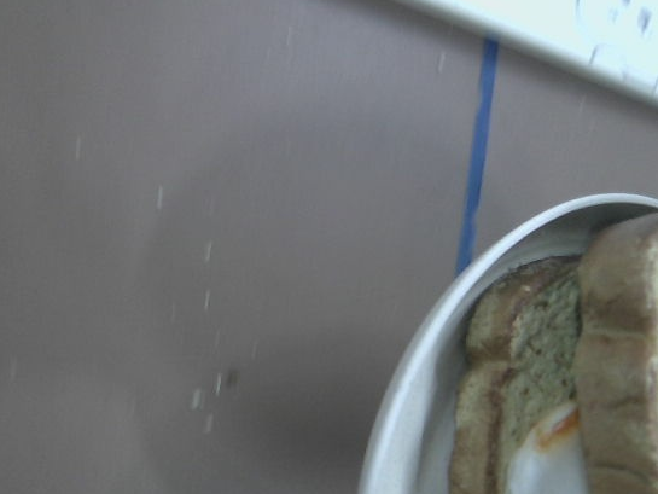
Q: Point (114, 298) is how far from the camera?
Options: 21.7 cm | 37.7 cm
A: 21.7 cm
Q: Tell me the distance from the viewpoint to point (116, 209).
Options: 8.0 cm | 13.3 cm | 4.9 cm | 21.9 cm
A: 21.9 cm
Q: Depth reading at point (640, 452)?
Options: 14.9 cm | 62.2 cm | 38.6 cm | 24.0 cm
A: 14.9 cm
